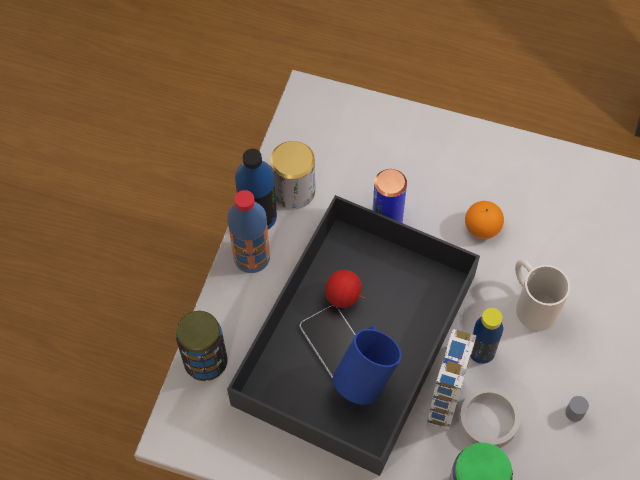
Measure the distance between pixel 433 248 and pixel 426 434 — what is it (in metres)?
0.309

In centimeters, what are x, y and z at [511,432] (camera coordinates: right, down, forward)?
(29.5, 29.7, 177.2)

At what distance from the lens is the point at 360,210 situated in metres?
1.907

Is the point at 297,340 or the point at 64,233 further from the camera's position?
the point at 64,233

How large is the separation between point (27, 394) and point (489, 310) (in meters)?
1.197

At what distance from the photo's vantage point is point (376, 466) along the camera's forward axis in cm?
173.2

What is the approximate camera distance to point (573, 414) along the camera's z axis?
5.843 ft

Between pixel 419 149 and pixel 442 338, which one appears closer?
pixel 442 338

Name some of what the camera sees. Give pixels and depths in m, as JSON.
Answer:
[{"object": "can", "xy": [390, 194], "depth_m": 1.845}, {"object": "jar", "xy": [201, 345], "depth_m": 1.727}]

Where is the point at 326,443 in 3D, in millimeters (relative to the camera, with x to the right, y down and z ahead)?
(10, 310, 1752)

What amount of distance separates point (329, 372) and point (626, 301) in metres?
0.508

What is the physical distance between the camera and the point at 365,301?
1.900m

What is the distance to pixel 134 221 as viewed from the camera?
2.705 m

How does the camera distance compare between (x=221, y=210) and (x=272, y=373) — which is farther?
(x=221, y=210)

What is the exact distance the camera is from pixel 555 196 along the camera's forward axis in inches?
78.51

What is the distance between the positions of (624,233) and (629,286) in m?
0.100

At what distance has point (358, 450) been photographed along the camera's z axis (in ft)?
5.601

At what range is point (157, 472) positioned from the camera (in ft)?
7.950
